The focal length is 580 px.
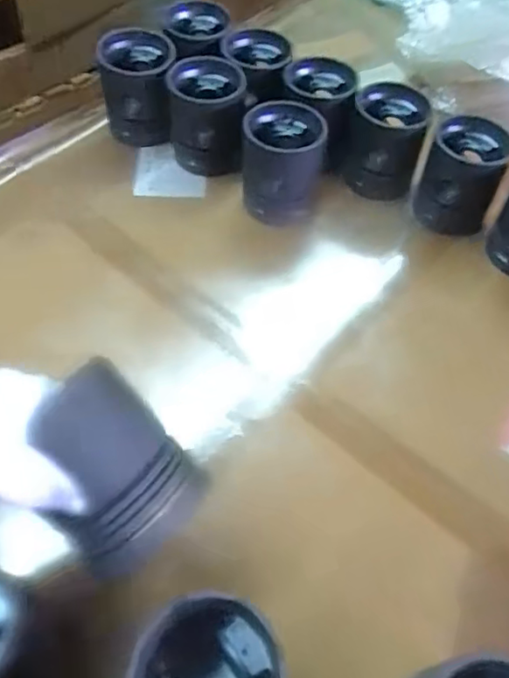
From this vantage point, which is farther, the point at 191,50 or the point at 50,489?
the point at 191,50

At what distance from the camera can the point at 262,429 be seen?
1.829 ft

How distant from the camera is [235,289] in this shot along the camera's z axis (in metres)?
0.674

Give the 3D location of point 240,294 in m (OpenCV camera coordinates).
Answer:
(-0.016, -0.052, 0.670)

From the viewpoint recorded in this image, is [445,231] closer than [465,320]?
No

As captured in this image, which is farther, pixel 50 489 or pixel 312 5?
pixel 312 5

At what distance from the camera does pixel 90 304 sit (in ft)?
2.159

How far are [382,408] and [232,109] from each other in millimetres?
381

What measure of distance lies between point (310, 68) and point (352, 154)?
0.130m

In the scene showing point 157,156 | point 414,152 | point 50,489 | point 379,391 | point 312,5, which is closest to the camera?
point 50,489

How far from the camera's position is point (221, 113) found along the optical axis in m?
0.673

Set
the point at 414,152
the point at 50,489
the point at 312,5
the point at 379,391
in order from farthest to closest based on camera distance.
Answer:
the point at 312,5, the point at 414,152, the point at 379,391, the point at 50,489

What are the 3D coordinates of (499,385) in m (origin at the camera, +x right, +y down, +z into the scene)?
(0.250, 0.047, 0.581)

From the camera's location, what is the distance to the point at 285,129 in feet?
2.181

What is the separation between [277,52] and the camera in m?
0.752

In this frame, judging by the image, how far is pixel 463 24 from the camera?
772 mm

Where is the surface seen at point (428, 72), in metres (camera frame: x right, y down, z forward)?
(0.249, -0.383, 0.801)

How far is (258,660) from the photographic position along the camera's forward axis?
1.220 ft

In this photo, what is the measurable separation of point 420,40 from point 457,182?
27.5cm

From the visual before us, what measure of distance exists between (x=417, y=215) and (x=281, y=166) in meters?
0.195

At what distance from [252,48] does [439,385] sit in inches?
19.74

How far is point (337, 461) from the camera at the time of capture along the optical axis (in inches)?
21.62

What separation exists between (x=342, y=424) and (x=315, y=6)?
772 millimetres
